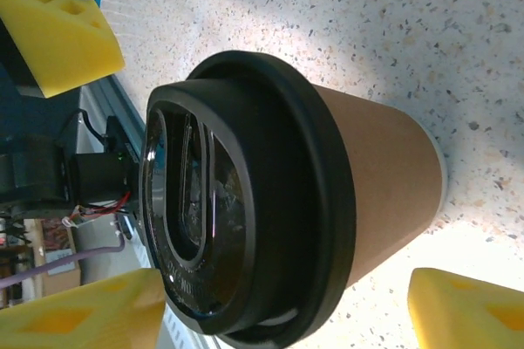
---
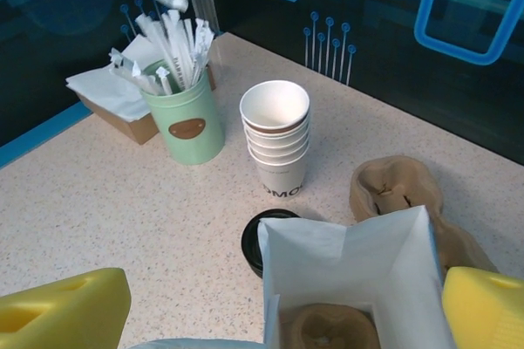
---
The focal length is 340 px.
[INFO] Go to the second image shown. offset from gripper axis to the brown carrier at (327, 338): 5 cm to the right; 30 cm down
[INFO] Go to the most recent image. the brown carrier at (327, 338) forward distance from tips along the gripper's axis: 20 cm
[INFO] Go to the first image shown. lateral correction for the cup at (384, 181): 3 cm to the right
